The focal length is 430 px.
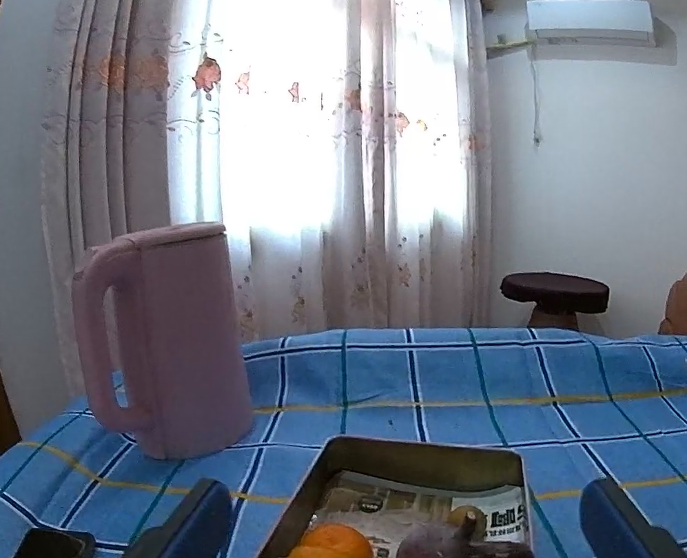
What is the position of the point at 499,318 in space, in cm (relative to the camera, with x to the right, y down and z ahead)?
(99.3, 23.7, 256.1)

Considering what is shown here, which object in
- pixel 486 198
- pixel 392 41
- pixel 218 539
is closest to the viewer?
pixel 218 539

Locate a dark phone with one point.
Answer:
[50,556]

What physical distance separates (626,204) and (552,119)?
710 mm

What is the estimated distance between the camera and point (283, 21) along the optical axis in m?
1.198

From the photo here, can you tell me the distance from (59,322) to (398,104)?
1530 mm

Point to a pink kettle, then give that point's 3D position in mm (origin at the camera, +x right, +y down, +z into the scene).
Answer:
(164, 339), at (-162, 48, 353)

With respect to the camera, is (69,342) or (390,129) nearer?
(69,342)

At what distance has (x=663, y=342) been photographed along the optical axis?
0.444m

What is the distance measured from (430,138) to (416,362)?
1.792m

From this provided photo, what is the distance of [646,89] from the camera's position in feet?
6.242

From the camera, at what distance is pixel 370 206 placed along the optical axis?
1.626 metres

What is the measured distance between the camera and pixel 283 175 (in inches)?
51.19

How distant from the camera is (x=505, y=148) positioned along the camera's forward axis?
2516 millimetres

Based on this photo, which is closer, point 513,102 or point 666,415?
point 666,415

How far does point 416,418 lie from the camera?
1.353 feet

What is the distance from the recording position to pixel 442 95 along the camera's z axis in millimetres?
2049

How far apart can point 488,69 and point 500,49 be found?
17.6cm

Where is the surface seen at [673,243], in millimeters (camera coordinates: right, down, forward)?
(1920, -318, 1943)
